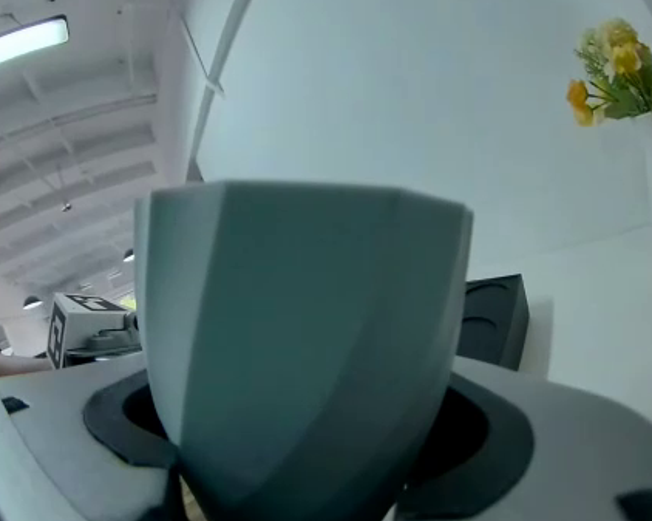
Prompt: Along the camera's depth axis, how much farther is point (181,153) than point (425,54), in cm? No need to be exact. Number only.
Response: 155

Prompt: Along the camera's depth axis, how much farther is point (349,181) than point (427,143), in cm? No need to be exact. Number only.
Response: 24

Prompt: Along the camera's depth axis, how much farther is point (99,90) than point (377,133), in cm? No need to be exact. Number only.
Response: 77

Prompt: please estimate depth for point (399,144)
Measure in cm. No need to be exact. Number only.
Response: 60

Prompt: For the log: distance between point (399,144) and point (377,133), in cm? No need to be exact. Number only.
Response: 8

